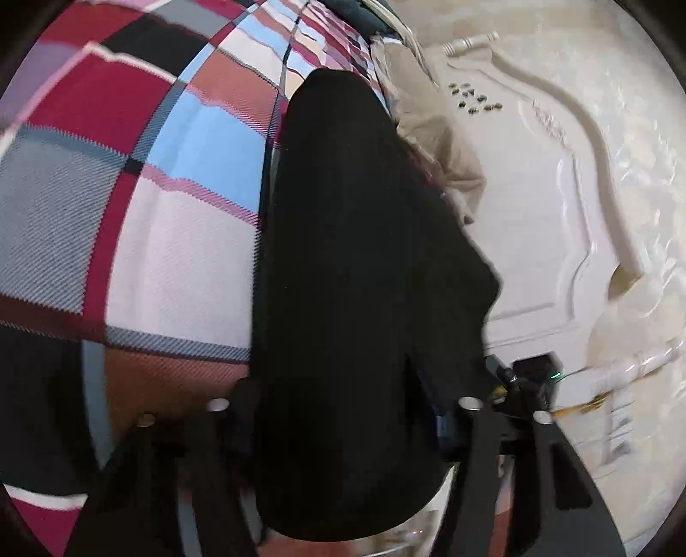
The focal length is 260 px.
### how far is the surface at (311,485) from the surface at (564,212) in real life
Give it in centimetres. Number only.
76.6

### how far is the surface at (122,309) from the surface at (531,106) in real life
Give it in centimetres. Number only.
106.7

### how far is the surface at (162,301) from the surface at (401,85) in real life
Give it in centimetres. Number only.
55.8

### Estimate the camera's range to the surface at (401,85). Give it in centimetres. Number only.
40.6

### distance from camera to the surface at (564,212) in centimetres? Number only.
48.5

